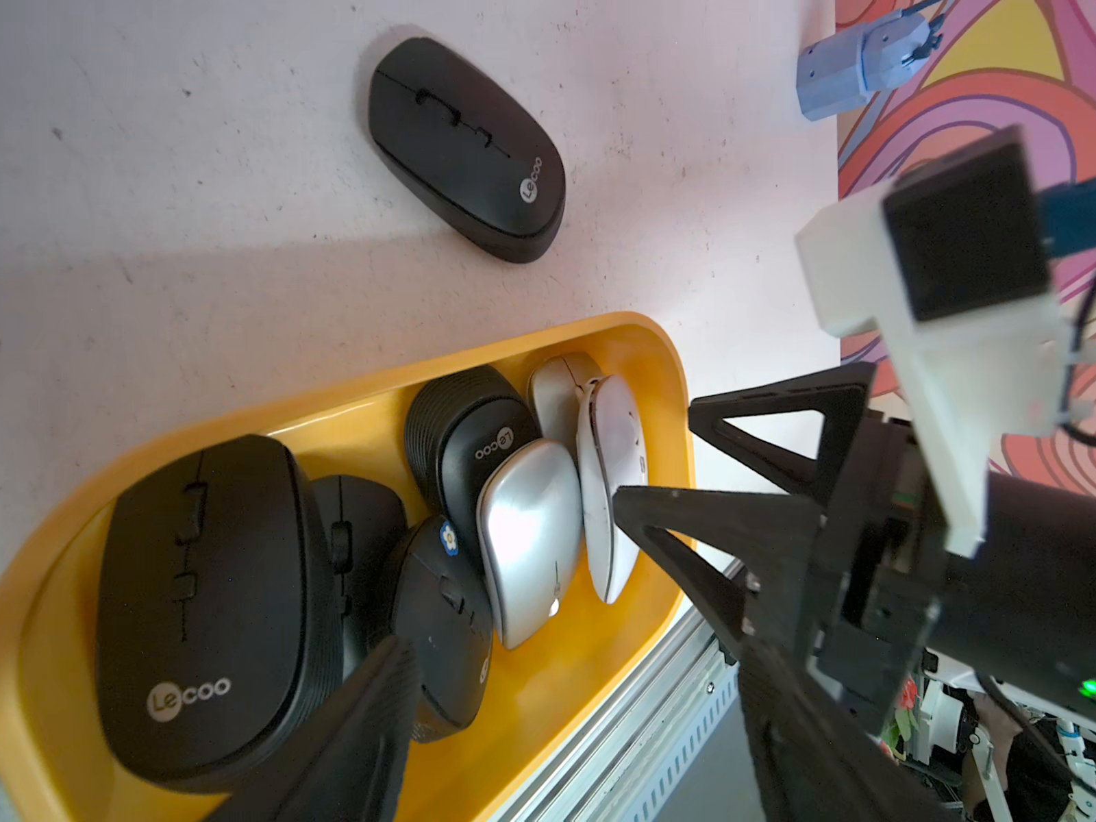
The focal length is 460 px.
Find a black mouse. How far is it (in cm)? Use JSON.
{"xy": [470, 152], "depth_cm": 19.0}
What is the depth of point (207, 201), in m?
0.153
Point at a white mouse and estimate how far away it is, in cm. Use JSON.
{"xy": [612, 443], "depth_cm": 22.5}
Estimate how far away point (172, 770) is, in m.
0.116
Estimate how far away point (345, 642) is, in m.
0.153
